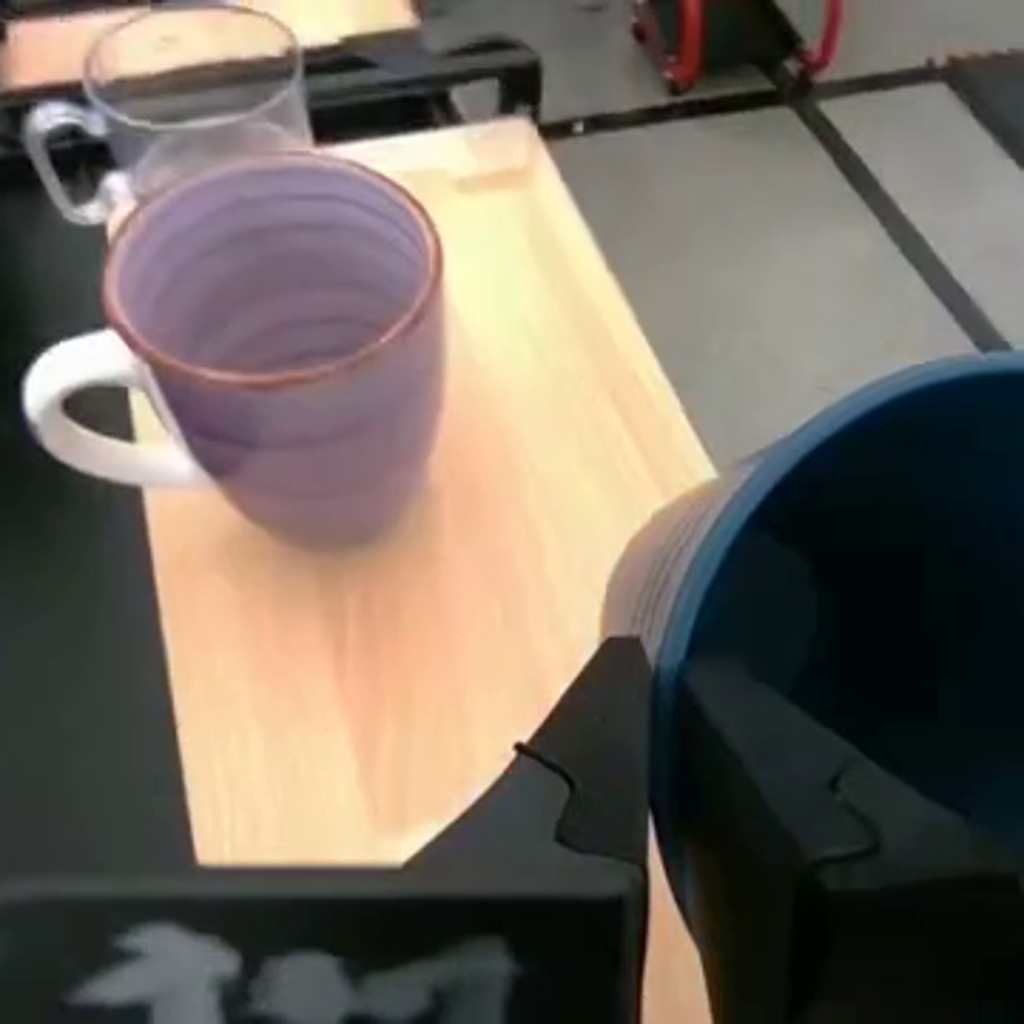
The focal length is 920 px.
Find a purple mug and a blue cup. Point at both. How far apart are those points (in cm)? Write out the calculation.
Purple mug: pixel (271, 337), depth ≈ 29.3 cm
Blue cup: pixel (1005, 567), depth ≈ 14.7 cm
Difference across the image ≈ 17.7 cm
Depth difference = 29.3 − 14.7 = 14.6 cm
Straight-line distance = √(difference across the image² + depth difference²) = √(17.7² + 14.6²) = 22.9 cm
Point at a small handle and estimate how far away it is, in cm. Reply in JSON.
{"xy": [89, 359], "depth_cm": 24.4}
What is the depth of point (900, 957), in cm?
4.7
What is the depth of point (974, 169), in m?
2.029
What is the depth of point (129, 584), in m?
0.463
